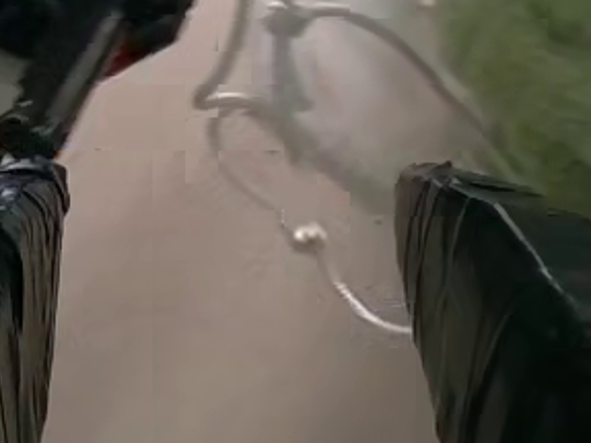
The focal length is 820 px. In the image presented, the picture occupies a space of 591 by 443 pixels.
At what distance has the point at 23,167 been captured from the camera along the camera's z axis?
0.296ft

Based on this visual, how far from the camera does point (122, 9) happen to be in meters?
0.170

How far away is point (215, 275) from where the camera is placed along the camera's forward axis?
27.9cm

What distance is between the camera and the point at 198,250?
29.1cm

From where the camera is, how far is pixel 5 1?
0.178 metres

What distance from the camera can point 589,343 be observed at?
0.066m

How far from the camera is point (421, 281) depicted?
9.7 centimetres

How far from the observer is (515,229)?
7.7cm
